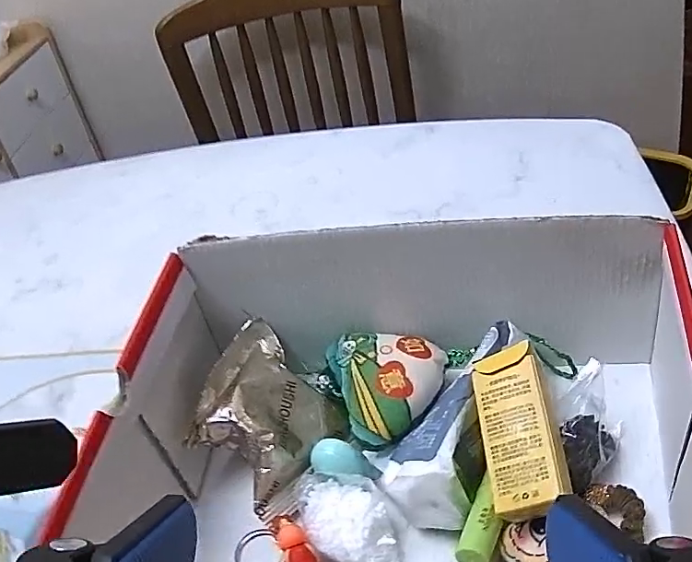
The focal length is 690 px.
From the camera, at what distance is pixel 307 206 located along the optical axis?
601 mm

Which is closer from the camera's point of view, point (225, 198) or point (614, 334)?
point (614, 334)

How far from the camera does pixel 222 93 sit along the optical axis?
1.31 m

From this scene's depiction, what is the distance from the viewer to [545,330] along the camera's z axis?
0.39 metres

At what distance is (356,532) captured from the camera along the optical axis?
1.069 ft

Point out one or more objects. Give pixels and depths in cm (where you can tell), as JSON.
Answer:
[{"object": "red-edged white box", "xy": [656, 299]}, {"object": "silver packet", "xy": [255, 405], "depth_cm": 37.6}, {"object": "lime tube", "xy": [476, 525], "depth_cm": 29.7}, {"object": "yellow carton", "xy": [518, 433], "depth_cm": 29.4}]

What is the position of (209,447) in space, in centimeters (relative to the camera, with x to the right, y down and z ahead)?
(-8.5, 10.1, 41.1)

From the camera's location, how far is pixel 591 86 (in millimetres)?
1314

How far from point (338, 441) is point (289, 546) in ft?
0.21

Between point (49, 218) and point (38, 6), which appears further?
point (38, 6)

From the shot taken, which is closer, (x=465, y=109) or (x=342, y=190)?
(x=342, y=190)

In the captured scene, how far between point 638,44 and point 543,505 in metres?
1.23

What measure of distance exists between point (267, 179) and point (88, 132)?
39.73 inches

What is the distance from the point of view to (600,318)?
1.238 ft

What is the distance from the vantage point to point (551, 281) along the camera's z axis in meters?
0.37

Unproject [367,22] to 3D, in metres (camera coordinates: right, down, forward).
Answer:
(0.035, -0.472, 1.199)

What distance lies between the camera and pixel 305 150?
2.234 feet

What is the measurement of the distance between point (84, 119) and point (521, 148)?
3.839 feet
